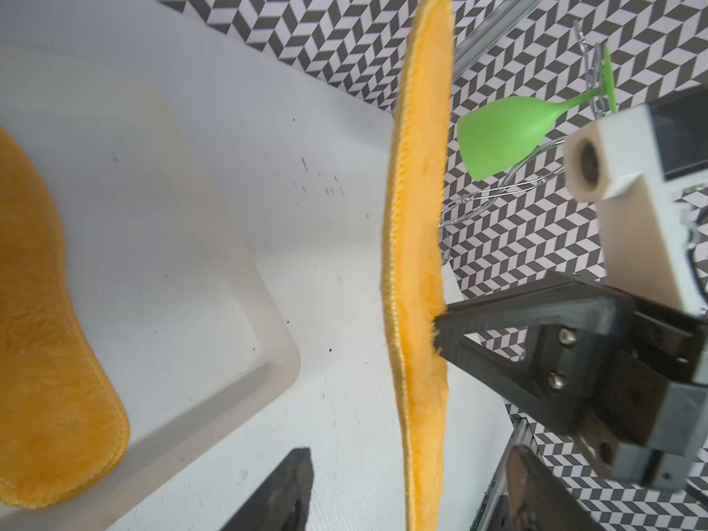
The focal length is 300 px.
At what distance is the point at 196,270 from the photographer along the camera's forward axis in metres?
0.295

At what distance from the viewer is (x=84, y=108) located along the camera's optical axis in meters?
0.279

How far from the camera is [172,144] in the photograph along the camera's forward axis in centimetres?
33.1

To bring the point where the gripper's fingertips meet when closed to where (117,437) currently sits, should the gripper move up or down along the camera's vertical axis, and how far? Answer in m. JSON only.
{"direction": "down", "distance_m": 0.052}

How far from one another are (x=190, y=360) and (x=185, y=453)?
0.067m

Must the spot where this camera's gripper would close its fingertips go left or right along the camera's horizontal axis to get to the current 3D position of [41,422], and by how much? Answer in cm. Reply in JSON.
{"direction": "left", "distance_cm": 19.4}

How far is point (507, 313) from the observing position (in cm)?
12.6

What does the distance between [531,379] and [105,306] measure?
0.957 feet

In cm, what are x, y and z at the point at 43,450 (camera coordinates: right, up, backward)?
(-17.8, -10.1, -19.2)

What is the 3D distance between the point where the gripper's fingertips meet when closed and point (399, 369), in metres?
0.028

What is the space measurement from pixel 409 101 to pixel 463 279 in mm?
668

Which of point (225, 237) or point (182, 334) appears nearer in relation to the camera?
point (182, 334)

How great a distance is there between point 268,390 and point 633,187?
30.6 cm

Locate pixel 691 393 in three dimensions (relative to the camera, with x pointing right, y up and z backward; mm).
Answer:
(118, -42, -87)

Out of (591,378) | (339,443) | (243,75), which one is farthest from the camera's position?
(243,75)

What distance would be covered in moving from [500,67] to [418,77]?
26.46 inches

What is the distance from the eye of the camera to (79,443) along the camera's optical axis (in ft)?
0.660

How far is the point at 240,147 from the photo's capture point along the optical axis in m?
0.390

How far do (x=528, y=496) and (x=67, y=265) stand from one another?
0.304 meters

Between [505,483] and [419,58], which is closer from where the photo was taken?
[419,58]

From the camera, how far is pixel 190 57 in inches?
15.41

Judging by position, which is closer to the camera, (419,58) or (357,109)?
(419,58)

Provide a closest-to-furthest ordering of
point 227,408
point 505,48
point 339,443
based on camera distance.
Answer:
point 227,408 → point 339,443 → point 505,48

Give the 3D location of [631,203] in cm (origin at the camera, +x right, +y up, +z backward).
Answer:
(12.6, 2.7, -12.2)

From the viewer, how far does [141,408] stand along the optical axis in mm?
234

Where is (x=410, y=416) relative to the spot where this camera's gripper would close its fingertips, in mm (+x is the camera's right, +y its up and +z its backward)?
(12, -5, -29)

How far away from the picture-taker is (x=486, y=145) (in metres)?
0.379
